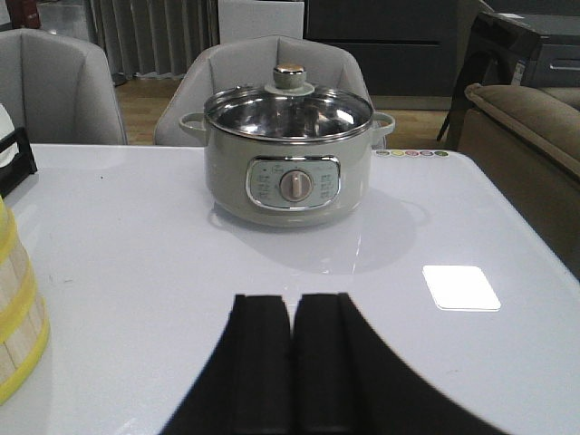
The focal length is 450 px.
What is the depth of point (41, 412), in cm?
37.6
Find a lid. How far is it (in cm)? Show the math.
Pixel: (278, 113)
Edges: (205, 111), (372, 111)
Size in the image = 372 - 205 = 167 px
Physical size: about 23.2 cm
Distance = focal length * physical size / size in the image = 450 * 23.2 / 167 = 62.5 cm
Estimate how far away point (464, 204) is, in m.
0.699
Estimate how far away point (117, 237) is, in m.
0.595
